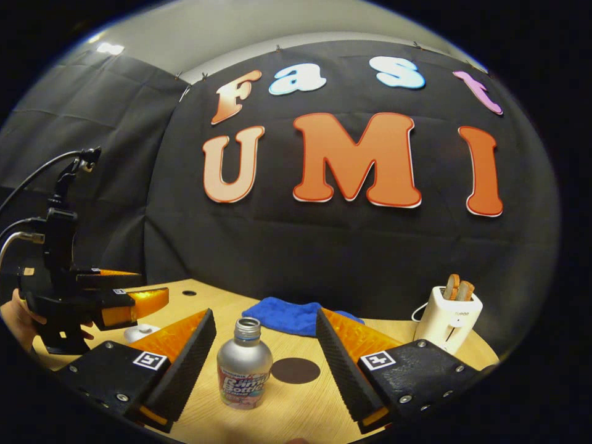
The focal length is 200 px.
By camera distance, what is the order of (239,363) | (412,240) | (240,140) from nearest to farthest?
(239,363), (412,240), (240,140)

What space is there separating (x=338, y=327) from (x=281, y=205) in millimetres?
471

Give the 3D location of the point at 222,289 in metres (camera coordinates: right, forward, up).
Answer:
(-0.261, 0.641, -0.280)

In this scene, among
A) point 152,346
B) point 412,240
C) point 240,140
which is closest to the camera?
point 152,346

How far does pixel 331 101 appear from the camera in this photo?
1.705 ft

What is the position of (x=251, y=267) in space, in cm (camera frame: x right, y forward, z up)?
(-13.7, 59.6, -16.3)

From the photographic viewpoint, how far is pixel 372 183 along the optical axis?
1.556 ft

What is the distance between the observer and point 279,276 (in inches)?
22.39

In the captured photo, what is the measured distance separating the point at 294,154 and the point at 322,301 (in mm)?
492

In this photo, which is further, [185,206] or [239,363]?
[185,206]

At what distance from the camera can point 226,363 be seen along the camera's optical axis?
5.73 inches

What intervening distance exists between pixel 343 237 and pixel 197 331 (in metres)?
0.445

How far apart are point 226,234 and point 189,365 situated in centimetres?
58.0

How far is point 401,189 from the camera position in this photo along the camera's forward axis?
17.42 inches

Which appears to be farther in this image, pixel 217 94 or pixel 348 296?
pixel 217 94

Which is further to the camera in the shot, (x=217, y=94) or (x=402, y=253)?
(x=217, y=94)

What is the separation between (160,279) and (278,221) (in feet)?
1.965

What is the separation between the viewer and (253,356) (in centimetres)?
15.2

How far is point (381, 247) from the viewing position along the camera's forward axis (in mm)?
468

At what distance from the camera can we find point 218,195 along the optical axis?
0.631m

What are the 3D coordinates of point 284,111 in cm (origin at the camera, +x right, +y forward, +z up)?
(-2.3, 57.0, 42.1)

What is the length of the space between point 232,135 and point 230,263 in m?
0.520

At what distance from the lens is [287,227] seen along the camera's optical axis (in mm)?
556
